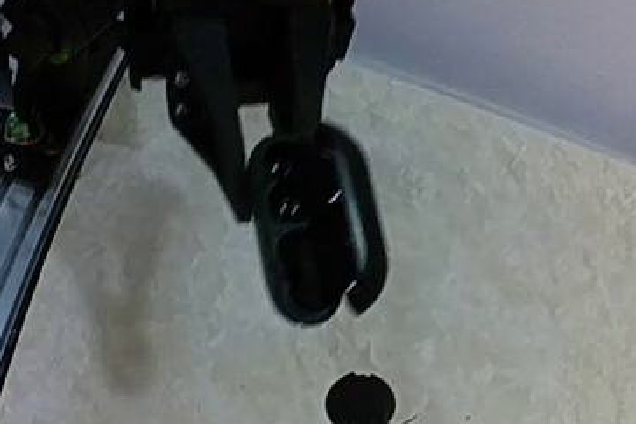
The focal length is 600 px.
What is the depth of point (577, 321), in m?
0.551
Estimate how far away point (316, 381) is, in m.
0.428
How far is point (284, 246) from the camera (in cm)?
19.2
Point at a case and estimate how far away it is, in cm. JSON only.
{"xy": [310, 228], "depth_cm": 19.6}
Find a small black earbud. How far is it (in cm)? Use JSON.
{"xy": [360, 402], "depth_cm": 9.6}
